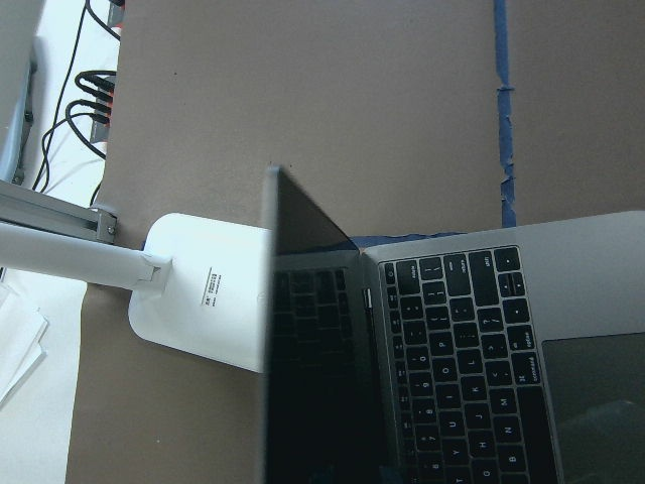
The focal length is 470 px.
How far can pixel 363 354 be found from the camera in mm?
343

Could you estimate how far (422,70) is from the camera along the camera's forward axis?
16.27 inches

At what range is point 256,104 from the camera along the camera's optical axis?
460 mm

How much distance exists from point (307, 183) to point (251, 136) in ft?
0.258

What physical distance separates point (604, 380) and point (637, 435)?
39 millimetres

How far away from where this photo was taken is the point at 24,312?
25.67 inches

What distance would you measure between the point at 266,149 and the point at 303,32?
0.123 meters

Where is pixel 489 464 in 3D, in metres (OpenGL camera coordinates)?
(0.118, -0.156, -0.332)

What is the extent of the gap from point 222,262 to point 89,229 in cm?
15.3

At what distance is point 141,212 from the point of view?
0.479 meters

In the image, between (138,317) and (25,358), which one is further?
(25,358)

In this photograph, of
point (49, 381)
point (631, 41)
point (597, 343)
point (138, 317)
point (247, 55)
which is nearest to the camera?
point (597, 343)

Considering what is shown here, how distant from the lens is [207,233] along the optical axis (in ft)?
1.409

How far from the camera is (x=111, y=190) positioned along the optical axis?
0.497 meters

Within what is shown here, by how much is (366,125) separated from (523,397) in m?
0.255

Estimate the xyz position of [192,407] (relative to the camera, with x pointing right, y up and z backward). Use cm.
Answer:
(-11.6, -14.6, -41.9)

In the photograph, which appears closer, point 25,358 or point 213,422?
point 213,422

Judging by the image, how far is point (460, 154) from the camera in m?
0.389

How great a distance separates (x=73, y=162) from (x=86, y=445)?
40.4cm

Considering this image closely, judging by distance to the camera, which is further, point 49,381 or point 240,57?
point 49,381

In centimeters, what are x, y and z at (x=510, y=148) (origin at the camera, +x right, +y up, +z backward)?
(15.1, 7.7, -37.7)

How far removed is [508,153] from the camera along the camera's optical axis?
1.237ft

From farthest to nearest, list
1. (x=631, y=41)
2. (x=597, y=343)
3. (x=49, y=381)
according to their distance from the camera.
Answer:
(x=49, y=381) → (x=631, y=41) → (x=597, y=343)
